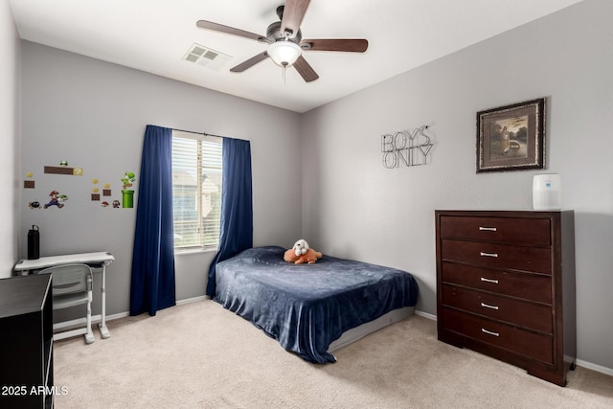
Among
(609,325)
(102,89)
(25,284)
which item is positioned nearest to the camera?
(25,284)

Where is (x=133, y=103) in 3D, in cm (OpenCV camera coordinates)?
(-189, -110, 332)

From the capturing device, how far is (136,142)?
131 inches

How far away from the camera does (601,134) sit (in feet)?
7.11

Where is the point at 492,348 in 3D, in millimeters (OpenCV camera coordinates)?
(1432, 1104, 2332)

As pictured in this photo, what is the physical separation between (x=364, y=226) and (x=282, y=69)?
210 centimetres

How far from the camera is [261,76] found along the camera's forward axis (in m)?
3.47

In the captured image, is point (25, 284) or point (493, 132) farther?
point (493, 132)

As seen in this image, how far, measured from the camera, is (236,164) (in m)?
4.05

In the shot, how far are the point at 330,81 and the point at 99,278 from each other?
3309mm

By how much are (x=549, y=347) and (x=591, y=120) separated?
1644 millimetres

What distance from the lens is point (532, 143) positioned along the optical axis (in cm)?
248

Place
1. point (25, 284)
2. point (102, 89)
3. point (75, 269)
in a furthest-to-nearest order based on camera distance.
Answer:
point (102, 89), point (75, 269), point (25, 284)

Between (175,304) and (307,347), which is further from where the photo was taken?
(175,304)

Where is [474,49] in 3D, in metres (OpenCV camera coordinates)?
(1.56, -1.44, 2.82)

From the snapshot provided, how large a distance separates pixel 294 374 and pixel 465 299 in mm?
1491

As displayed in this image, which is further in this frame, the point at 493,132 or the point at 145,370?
the point at 493,132

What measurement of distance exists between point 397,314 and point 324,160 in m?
2.33

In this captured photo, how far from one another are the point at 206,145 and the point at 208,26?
2.03m

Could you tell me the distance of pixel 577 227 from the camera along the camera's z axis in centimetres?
228

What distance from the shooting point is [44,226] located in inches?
111

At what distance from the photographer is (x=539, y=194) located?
86.7 inches

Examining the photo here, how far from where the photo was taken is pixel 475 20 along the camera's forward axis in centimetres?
246
